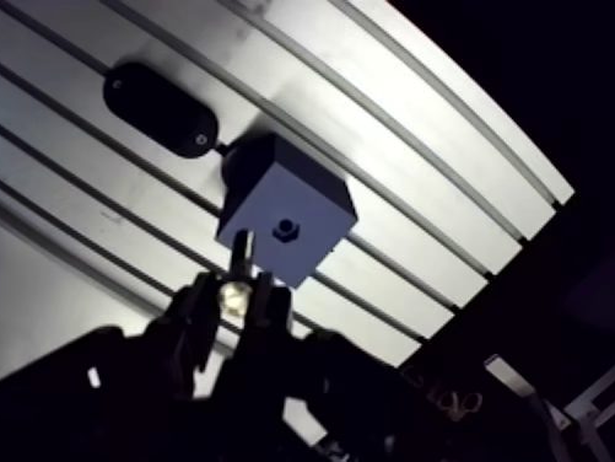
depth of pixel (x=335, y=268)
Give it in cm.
About 43.5 cm
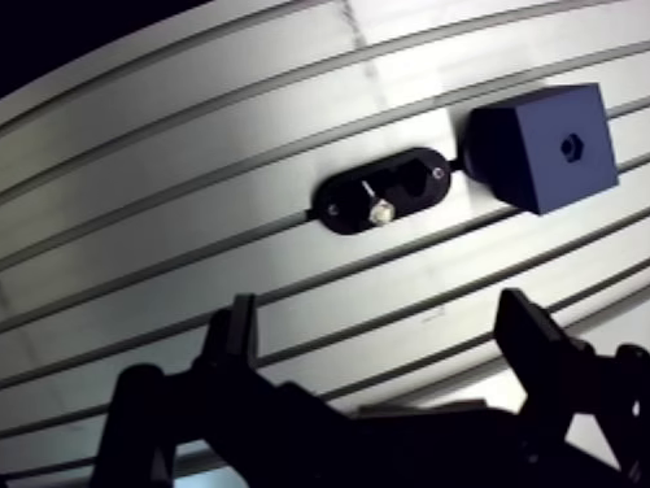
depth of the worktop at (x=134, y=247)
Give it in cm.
About 35.6 cm
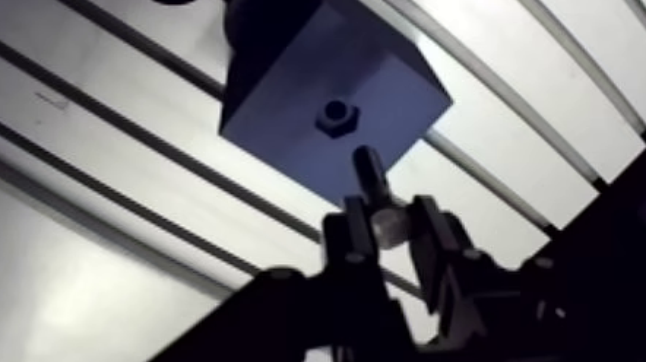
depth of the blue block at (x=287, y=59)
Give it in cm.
About 22.2 cm
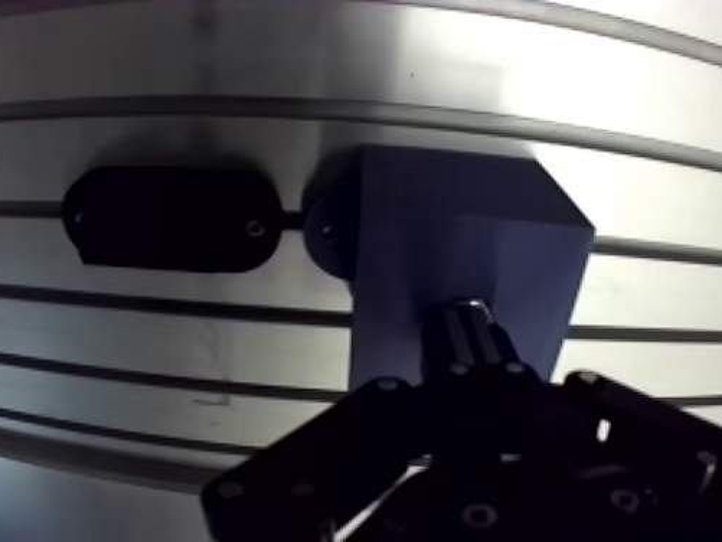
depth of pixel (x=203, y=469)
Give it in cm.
About 32.5 cm
